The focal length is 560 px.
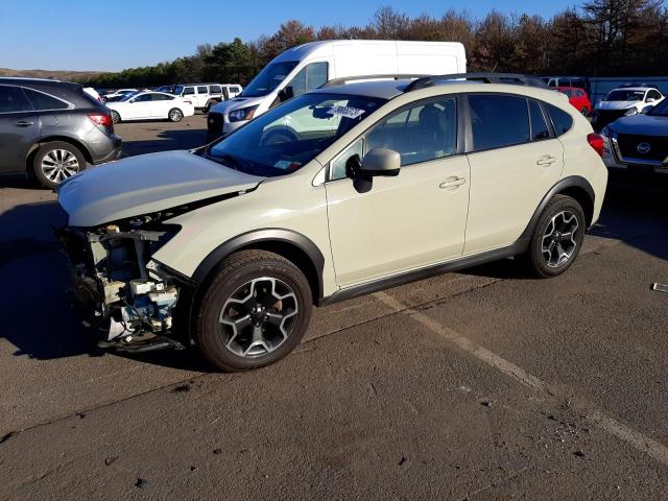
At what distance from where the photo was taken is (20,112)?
331 inches

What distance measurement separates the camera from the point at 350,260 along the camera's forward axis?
3738mm

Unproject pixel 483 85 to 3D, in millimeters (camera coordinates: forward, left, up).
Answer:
(4441, -1189, 1313)

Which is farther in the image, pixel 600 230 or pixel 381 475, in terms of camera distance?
pixel 600 230

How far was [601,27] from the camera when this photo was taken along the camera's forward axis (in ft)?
152

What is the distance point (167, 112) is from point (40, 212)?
21.7 metres

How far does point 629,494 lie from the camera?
2512 mm

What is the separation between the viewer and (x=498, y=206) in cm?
438

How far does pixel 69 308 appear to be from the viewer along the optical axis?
436 cm

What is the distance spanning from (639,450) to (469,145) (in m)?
2.35

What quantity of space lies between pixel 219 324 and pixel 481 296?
2.38 metres

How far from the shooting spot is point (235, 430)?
297 centimetres

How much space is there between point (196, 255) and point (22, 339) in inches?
67.0

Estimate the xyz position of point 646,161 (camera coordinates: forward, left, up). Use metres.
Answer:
(7.37, -4.12, 1.18)

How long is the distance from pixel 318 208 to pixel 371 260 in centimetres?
57

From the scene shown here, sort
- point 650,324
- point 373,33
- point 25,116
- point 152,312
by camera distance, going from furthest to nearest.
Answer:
point 373,33
point 25,116
point 650,324
point 152,312

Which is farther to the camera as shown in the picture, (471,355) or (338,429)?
(471,355)

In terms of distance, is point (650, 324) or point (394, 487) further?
point (650, 324)

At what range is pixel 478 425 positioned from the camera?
301cm

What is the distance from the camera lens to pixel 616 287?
4.94m

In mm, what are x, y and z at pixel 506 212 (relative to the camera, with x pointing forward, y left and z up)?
(4461, -1377, 304)

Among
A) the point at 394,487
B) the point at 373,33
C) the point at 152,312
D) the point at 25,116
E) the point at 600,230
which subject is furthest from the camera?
the point at 373,33

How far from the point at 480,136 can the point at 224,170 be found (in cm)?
197
